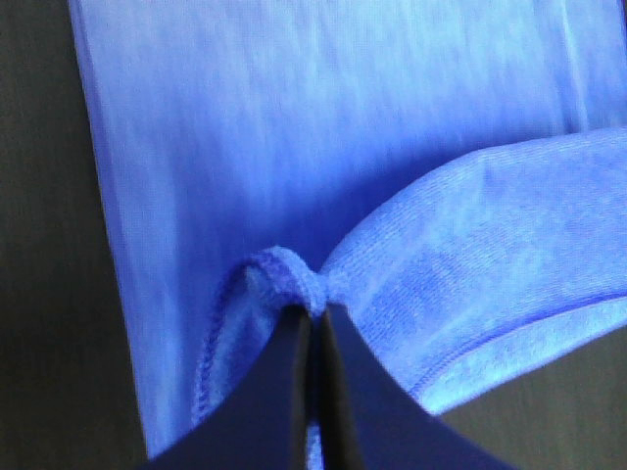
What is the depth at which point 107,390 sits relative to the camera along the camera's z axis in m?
0.190

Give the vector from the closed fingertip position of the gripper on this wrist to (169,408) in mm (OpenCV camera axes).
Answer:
(-56, 46, 73)

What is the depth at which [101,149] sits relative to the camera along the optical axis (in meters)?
0.189

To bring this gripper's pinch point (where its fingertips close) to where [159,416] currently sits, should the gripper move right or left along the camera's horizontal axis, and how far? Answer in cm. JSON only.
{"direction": "left", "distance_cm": 6.1}

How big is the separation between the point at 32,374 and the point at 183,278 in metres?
0.063

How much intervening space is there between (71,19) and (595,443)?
35.7 centimetres

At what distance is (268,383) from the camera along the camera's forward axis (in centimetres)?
8.2

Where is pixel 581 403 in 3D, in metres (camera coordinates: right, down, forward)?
(0.161, 0.114, 0.292)

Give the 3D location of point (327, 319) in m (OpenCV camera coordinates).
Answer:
(0.004, 0.023, 0.106)

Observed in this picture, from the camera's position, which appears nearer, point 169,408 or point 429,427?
point 429,427

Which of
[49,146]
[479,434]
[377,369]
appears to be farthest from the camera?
[479,434]

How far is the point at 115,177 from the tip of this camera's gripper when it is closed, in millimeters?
113

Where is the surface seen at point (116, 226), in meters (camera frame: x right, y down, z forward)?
(-0.077, 0.005, 0.191)

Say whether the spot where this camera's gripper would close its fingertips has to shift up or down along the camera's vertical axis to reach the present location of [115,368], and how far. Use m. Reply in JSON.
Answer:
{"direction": "down", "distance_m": 0.029}

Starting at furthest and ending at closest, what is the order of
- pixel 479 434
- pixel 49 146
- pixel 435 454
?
pixel 479 434, pixel 49 146, pixel 435 454

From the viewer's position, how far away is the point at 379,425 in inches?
2.73

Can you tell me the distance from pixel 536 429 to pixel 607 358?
70 mm

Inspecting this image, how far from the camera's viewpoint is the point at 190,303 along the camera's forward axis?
195 mm

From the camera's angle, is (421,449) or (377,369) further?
(377,369)

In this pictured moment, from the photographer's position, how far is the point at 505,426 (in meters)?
0.267

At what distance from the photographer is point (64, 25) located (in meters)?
0.188

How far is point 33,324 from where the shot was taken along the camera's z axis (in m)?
0.181

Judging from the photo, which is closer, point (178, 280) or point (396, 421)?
point (396, 421)

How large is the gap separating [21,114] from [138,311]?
0.086 meters

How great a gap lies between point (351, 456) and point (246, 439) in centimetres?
1.4

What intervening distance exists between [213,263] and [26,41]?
0.110 meters

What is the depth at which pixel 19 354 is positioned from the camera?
0.179 metres
